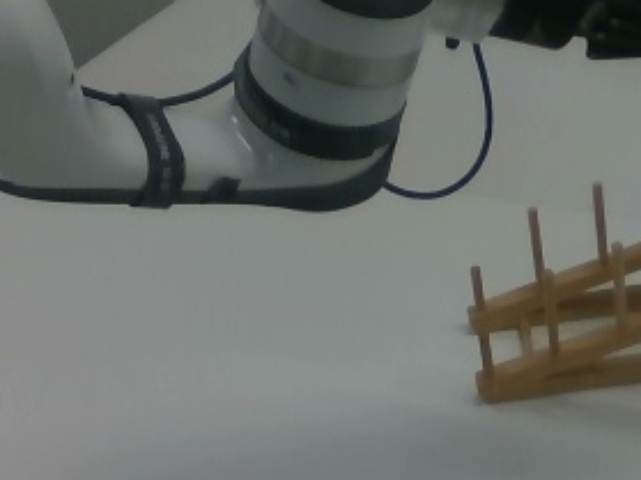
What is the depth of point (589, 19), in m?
0.912
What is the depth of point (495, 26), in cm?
90.3
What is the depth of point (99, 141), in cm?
72.6
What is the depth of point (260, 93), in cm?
79.5
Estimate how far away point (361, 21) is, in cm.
74.8
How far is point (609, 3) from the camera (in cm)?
88.5
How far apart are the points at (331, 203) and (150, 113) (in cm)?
11.8
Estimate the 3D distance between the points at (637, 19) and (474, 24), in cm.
10.9
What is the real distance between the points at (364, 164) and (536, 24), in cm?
14.9
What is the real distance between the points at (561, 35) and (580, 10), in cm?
2.1
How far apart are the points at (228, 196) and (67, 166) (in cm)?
11.7
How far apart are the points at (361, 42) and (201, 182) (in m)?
0.121
